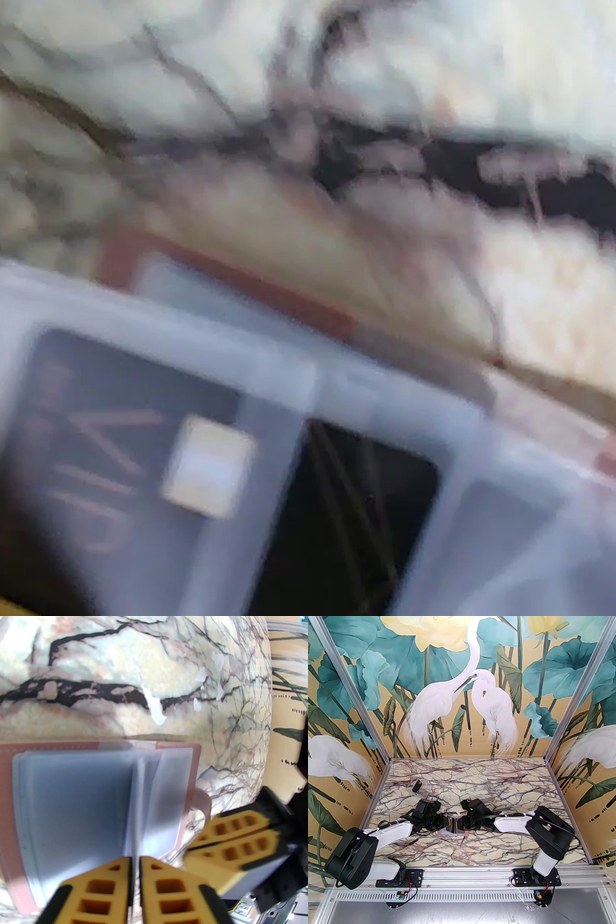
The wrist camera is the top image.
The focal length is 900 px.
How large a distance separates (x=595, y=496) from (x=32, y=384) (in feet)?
0.233

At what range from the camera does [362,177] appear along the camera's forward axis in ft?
0.448

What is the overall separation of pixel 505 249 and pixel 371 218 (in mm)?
24

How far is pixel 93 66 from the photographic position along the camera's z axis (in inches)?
7.48

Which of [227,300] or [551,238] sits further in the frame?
[227,300]

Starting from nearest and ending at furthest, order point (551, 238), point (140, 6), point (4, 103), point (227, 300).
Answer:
point (551, 238) < point (227, 300) < point (140, 6) < point (4, 103)

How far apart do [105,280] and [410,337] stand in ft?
0.241

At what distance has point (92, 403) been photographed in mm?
111

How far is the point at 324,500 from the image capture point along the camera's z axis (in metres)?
0.110

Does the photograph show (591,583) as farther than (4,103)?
No

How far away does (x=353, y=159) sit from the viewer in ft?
0.453

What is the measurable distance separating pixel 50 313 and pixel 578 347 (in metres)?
0.067

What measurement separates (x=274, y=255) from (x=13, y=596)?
6.8cm

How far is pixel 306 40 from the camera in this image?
0.486 ft

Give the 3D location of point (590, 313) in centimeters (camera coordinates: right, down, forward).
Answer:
(3.6, 0.0, 10.9)

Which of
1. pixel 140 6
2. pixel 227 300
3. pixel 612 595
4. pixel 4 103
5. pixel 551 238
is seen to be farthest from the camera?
pixel 4 103

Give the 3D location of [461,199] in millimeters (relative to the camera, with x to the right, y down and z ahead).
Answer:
(22, -16, 124)

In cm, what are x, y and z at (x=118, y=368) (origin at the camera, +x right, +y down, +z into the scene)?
(-2.4, 0.7, 11.1)

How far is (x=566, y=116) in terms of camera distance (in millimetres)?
115

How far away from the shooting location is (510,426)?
4.20 inches

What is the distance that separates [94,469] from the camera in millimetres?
110

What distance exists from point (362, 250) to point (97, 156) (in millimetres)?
74
